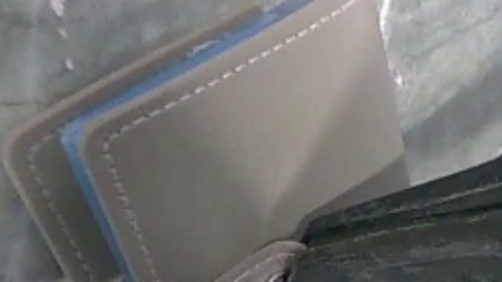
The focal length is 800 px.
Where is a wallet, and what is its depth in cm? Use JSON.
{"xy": [171, 181], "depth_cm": 14.3}
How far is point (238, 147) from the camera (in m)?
0.150
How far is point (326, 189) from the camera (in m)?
0.169
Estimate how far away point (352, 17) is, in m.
0.159
